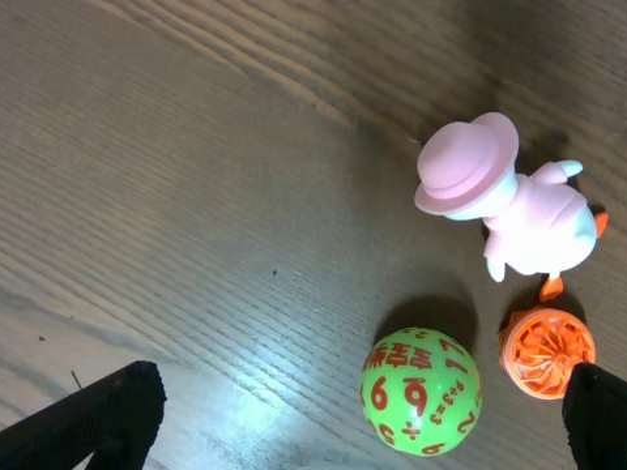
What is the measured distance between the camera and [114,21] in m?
0.28

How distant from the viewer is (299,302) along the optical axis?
0.891ft

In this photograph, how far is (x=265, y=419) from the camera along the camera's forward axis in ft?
0.90

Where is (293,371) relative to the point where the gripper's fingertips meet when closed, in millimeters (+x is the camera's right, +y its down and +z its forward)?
(-21, 53, 177)

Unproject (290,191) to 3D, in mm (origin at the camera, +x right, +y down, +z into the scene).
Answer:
(-14, -28, 272)

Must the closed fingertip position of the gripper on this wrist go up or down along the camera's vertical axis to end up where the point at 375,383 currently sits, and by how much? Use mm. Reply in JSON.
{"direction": "down", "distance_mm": 42}

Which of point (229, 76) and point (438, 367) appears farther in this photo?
point (229, 76)

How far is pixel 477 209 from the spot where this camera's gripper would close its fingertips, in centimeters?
14.7

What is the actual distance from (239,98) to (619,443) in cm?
26.0

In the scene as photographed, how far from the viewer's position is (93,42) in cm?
28.7

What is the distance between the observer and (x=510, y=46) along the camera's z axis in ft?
0.84

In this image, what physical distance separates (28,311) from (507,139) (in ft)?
1.02

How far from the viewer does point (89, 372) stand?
0.29m

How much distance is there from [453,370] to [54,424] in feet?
0.59

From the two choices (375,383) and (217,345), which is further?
(217,345)

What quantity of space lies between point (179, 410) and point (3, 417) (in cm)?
11.7

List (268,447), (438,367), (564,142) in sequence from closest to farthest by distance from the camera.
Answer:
(438,367) → (564,142) → (268,447)

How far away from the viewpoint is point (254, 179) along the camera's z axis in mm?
275

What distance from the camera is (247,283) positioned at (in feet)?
0.90

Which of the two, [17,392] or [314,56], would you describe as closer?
[314,56]

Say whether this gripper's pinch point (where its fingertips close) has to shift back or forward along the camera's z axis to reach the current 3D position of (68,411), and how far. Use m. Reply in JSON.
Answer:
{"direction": "back", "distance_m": 0.022}

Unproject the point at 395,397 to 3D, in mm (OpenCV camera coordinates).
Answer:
(40, 79, 203)

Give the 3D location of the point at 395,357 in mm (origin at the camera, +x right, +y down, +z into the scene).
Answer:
(42, 62, 214)

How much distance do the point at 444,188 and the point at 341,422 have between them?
0.529 ft

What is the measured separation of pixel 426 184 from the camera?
22.4cm

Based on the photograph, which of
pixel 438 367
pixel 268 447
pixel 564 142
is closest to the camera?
pixel 438 367

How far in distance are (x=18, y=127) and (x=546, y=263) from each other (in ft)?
1.10
